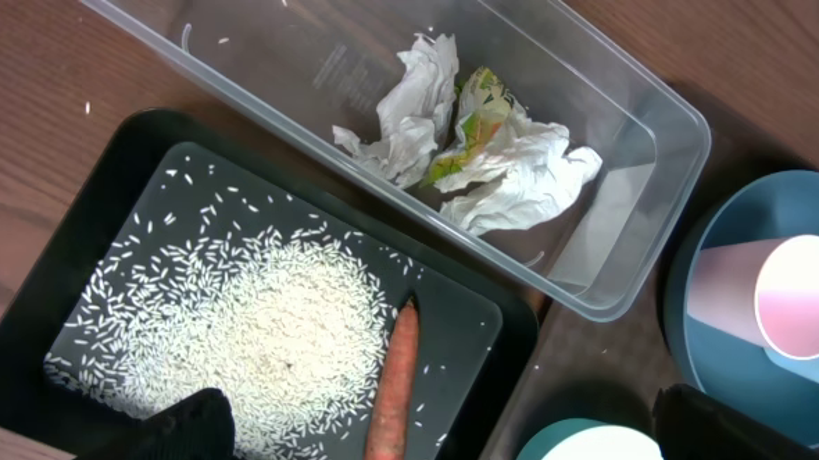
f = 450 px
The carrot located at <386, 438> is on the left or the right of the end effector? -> left
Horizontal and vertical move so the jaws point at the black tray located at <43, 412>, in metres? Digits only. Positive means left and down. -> [0.226, 0.123]
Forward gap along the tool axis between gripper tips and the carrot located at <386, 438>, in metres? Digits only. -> 0.132
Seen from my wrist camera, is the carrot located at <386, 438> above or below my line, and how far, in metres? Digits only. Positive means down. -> 0.159
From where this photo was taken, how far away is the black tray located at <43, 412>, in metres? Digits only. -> 0.255
